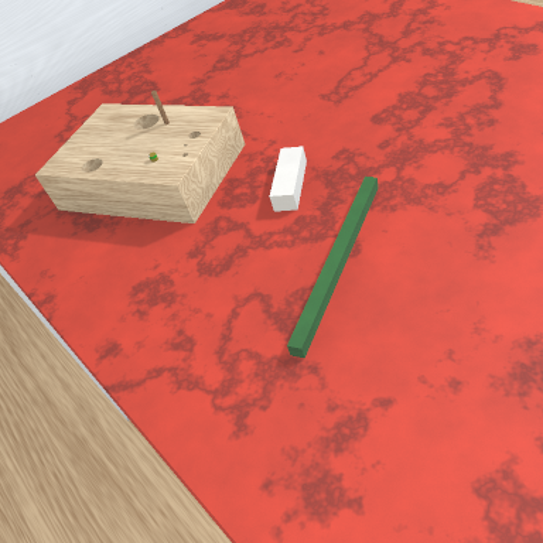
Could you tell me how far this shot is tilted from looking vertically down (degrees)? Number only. 45
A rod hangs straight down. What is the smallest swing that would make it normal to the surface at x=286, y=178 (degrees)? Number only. 0
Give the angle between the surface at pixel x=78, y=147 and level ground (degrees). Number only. 0
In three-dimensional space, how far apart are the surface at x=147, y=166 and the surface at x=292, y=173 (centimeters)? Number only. 15
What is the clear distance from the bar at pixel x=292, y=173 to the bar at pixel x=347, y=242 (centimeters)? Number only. 6
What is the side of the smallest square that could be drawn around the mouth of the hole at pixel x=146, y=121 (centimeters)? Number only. 3
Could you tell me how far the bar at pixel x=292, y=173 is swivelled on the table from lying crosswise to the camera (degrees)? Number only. 81
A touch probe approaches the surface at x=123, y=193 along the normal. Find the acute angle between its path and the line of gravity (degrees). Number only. 90
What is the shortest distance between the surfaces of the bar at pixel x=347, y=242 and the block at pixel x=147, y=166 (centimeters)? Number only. 17
